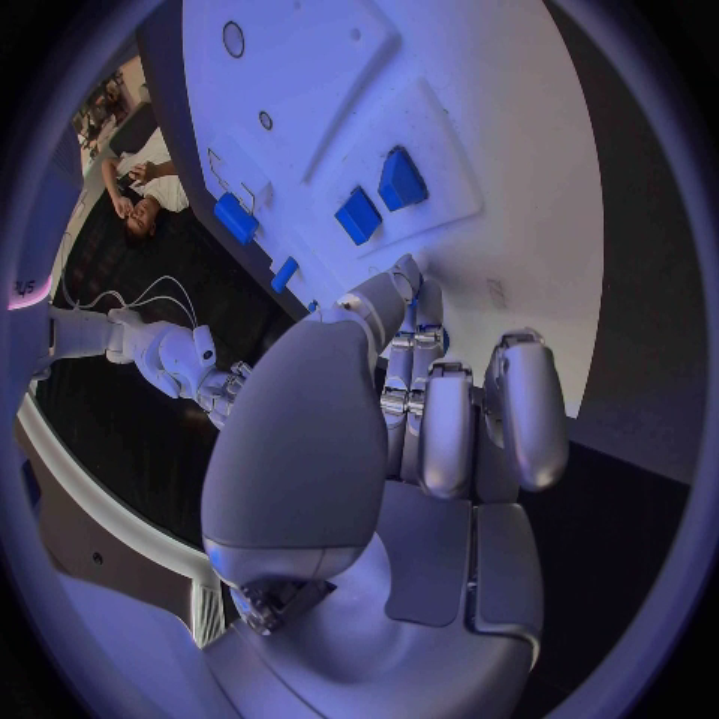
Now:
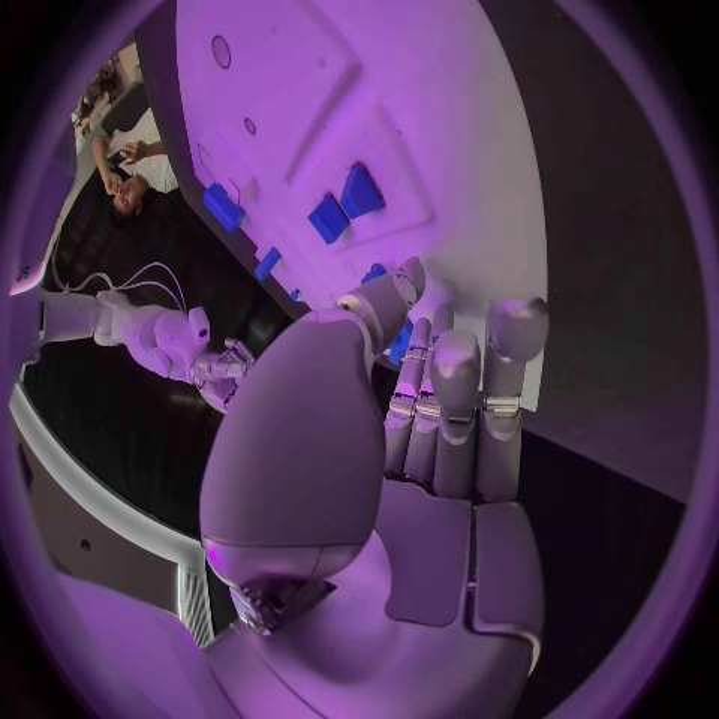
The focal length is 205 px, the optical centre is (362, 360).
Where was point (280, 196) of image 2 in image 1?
[299, 199]
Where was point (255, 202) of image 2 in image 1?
[269, 211]
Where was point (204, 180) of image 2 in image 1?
[215, 191]
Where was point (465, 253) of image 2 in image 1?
[515, 250]
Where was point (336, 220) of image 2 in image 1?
[367, 218]
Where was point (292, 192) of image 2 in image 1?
[313, 193]
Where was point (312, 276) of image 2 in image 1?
[333, 286]
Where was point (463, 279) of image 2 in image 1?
[511, 279]
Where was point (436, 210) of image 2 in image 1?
[485, 201]
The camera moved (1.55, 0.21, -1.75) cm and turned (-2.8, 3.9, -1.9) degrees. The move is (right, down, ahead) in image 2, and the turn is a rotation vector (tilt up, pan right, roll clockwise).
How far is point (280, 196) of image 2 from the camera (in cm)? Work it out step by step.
Match in image 1: (299, 199)
Lens distortion: too large to triangulate
Estimated depth ≈ 16.2 cm
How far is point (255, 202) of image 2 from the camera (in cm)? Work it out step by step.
Match in image 1: (269, 211)
Lens distortion: too large to triangulate
Estimated depth ≈ 19.7 cm
